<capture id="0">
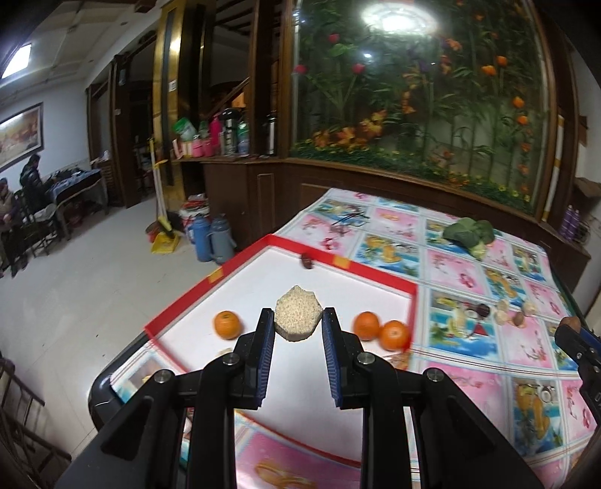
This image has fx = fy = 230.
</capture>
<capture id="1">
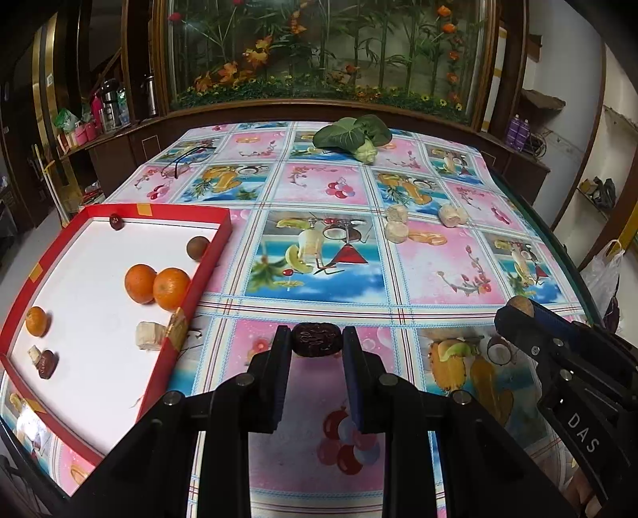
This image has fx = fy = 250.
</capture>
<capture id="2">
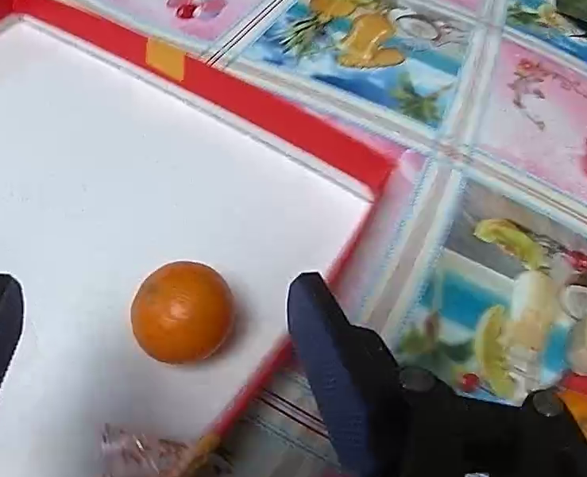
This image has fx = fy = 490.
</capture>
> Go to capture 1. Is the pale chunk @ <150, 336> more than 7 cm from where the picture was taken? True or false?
true
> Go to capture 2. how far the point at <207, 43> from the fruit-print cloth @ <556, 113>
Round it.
approximately 23 cm
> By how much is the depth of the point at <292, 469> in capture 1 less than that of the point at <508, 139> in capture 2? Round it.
14 cm
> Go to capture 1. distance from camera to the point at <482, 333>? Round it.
approximately 18 cm
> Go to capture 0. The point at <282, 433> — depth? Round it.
approximately 16 cm
